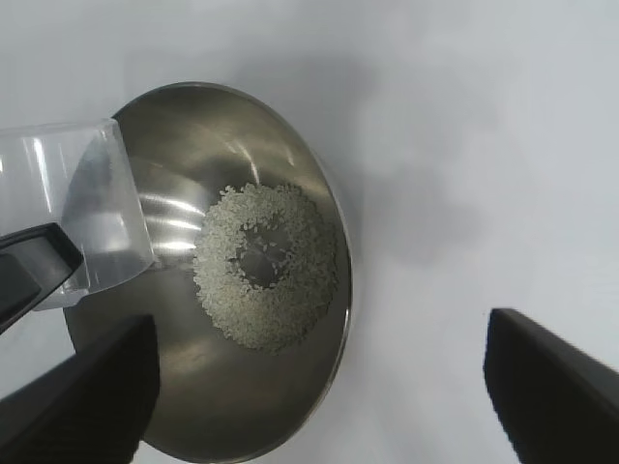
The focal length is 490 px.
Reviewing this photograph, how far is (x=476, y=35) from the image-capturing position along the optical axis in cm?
30.9

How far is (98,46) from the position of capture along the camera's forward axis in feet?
1.446

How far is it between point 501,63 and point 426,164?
7.4 centimetres

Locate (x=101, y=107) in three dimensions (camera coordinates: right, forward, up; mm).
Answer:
(-184, 434, 99)

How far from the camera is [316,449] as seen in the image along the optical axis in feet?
1.093

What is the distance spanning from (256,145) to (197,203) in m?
0.064

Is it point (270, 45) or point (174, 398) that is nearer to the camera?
point (174, 398)

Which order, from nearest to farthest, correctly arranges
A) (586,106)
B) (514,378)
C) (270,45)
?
(514,378)
(586,106)
(270,45)

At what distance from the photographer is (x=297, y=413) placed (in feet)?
0.819

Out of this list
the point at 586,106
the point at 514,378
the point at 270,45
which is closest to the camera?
the point at 514,378

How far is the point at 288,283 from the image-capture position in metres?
0.330

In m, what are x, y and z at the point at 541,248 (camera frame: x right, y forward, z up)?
(0.131, 0.286, -0.016)

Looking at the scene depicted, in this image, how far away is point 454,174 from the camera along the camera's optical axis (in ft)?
1.013

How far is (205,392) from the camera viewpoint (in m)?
0.302

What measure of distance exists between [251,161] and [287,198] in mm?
35

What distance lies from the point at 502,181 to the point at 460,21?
105mm

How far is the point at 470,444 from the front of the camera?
295mm

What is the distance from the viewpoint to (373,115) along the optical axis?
1.091ft

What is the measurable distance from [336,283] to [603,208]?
6.15 inches

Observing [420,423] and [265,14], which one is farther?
[265,14]

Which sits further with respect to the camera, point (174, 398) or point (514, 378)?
point (174, 398)

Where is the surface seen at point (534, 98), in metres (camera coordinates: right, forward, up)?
(0.130, 0.293, 0.072)

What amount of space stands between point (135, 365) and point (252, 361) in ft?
0.726
